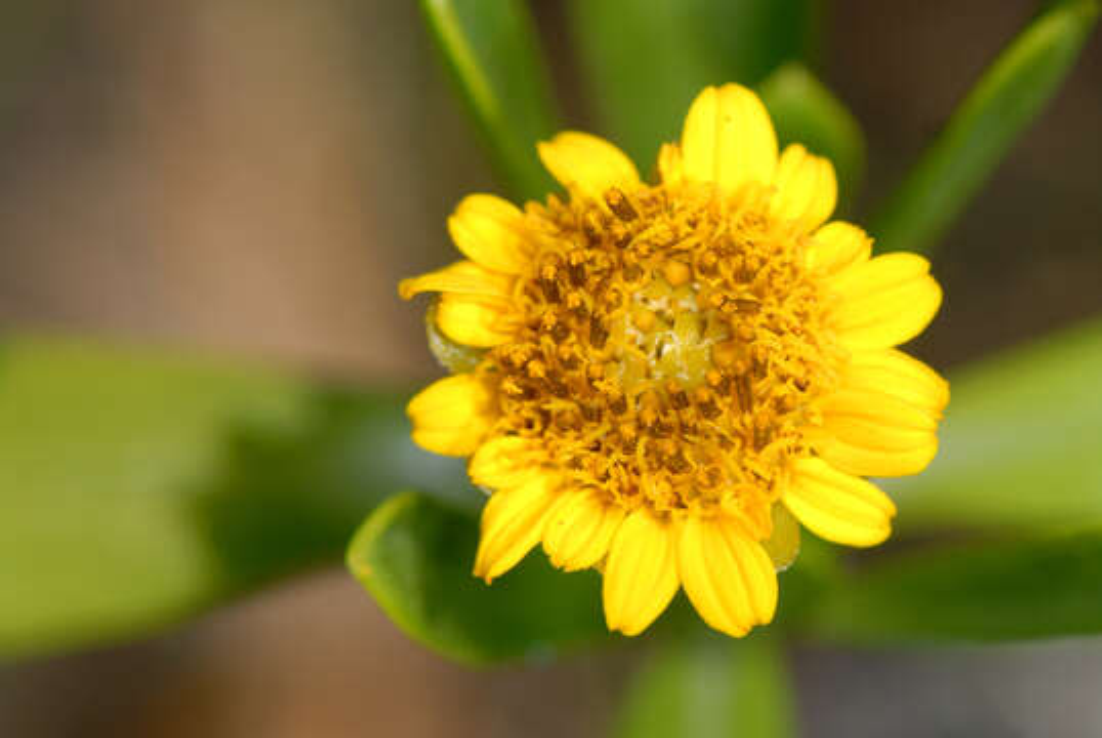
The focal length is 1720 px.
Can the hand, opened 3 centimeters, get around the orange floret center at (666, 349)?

yes

